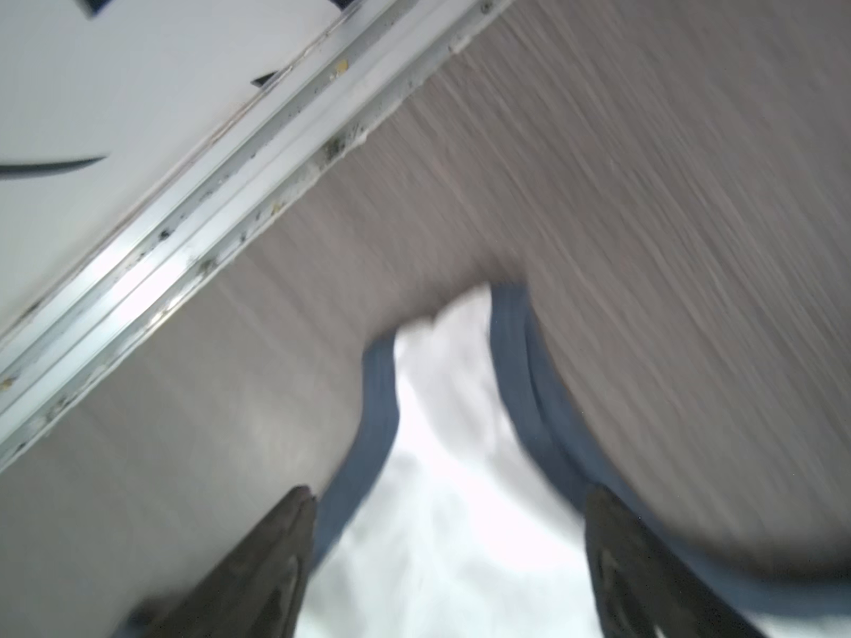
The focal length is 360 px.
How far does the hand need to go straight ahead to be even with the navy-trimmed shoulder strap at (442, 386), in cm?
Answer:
6.9
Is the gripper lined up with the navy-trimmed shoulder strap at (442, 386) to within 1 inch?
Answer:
yep
